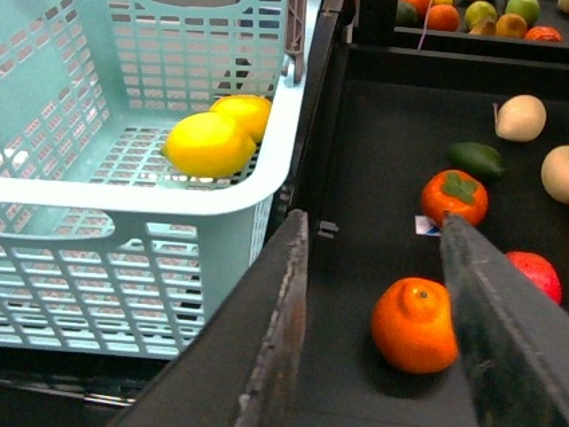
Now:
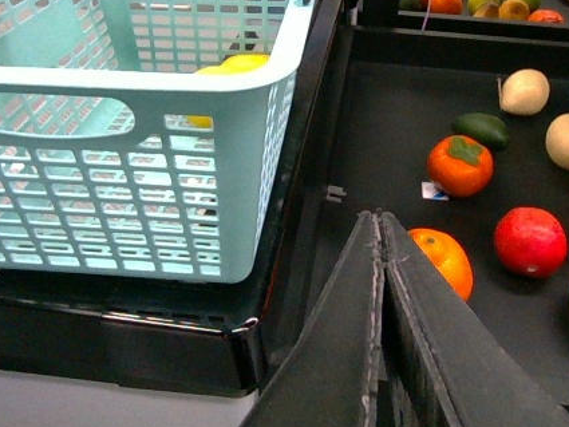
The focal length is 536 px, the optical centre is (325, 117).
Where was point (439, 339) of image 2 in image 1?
on the gripper
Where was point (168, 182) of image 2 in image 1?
[150, 279]
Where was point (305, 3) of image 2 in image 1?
[296, 83]
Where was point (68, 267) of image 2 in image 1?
[49, 346]
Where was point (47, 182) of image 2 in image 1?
[24, 275]
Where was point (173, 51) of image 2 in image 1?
[162, 89]
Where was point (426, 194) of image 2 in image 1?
[419, 230]
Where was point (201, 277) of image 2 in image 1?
hidden
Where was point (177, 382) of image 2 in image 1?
out of view
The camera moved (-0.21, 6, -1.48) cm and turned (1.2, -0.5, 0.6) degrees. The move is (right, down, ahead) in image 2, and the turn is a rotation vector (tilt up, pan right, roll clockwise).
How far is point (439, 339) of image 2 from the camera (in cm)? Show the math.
Match in image 1: it moves with the camera, so can't triangulate
Depth ≈ 6.8 cm
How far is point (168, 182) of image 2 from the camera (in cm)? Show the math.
Match in image 1: (150, 279)
Lens distortion: small
Without the rotation = (150, 279) rotated by (-1.2, 0.5, -0.6) degrees = (156, 293)
Disparity in y = 293 - 182 = 111 px
Pixels from centre = 293 - 117 = 176 px
Depth = (focal length · move down - pixels from centre · move ahead) / disparity = (536 · 6 - 176 · (-1.48)) / 111 = (3216 - (-260.48)) / 111 = 3476.48 / 111 = 31.3 cm
